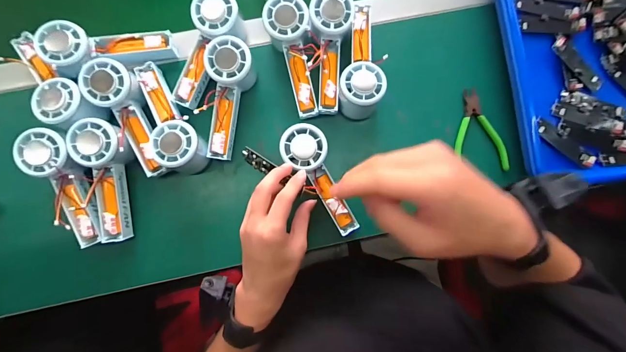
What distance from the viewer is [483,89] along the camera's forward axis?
1.426ft

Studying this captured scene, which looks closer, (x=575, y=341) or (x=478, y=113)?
(x=575, y=341)

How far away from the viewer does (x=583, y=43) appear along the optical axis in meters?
0.42

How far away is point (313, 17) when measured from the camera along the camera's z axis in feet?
1.26

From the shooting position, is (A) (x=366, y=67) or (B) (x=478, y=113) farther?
(B) (x=478, y=113)

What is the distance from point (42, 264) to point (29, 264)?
0.01 meters

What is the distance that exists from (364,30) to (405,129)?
0.15 meters

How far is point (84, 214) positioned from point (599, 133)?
2.249 ft

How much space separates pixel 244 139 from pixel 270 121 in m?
0.04

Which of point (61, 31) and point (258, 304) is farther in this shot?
point (61, 31)

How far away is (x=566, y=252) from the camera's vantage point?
0.33 meters

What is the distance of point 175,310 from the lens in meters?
0.69

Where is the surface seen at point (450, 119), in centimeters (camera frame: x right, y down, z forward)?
(19.9, -8.2, 43.5)

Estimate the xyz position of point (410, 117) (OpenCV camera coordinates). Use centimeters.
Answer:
(14.1, -8.4, 43.7)

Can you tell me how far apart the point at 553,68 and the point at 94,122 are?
0.60 metres

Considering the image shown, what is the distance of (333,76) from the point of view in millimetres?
408

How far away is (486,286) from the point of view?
1.142 feet

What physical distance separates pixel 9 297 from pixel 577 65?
0.86 meters

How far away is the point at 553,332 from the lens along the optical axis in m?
0.26

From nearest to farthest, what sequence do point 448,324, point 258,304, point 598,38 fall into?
point 258,304 → point 448,324 → point 598,38

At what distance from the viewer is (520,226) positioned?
226 mm

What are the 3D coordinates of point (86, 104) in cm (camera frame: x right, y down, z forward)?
(-27.5, -8.7, 37.6)

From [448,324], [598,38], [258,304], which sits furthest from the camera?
[598,38]
